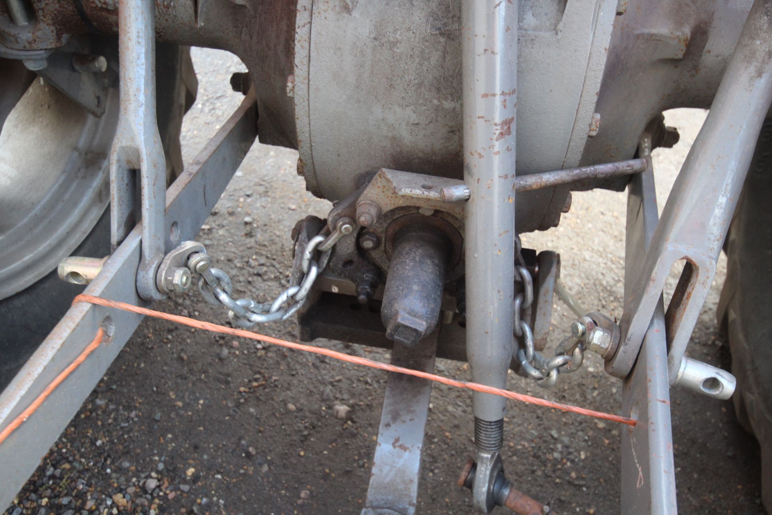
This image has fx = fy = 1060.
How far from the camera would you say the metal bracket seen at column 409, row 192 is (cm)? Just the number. 123
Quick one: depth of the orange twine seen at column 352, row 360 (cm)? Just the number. 121
